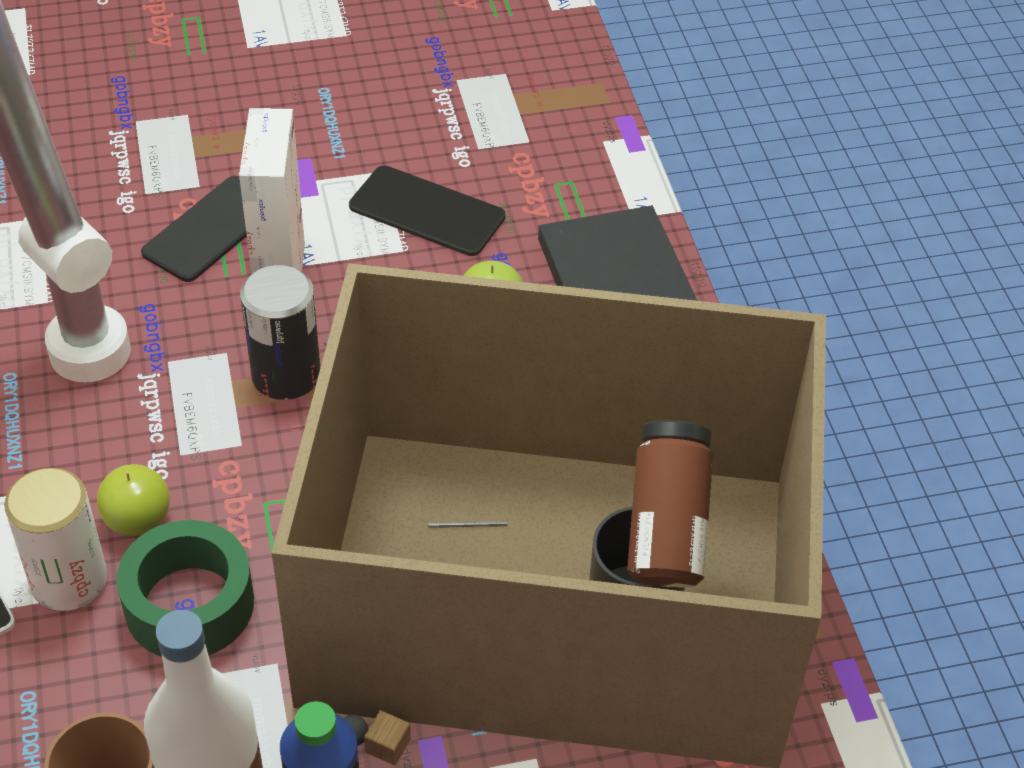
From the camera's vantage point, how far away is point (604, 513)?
1.593 m

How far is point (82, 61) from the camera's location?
1.994 m

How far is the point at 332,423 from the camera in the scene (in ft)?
4.731

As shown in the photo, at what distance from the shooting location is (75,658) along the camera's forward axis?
1486 mm

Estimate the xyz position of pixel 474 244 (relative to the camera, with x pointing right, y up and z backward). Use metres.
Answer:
(-0.038, 0.142, -1.805)

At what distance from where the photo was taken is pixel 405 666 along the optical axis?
54.64 inches

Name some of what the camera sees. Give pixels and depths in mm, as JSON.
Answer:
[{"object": "bottle", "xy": [318, 740], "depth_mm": 1309}, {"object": "phone", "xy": [427, 210], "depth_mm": 1836}]

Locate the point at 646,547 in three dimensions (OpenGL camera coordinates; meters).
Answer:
(0.106, -0.129, -1.392)

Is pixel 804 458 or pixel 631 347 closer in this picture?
pixel 804 458

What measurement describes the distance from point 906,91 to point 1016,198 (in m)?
0.303

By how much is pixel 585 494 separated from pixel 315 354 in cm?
28.5

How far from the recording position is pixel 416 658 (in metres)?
1.377

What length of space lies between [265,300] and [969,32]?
200.1 centimetres

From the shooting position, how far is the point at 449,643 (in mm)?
1354

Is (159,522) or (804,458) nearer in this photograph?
(804,458)

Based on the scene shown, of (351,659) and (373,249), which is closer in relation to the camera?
(351,659)

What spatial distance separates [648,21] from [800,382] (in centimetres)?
180.9

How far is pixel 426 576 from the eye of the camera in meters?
1.290
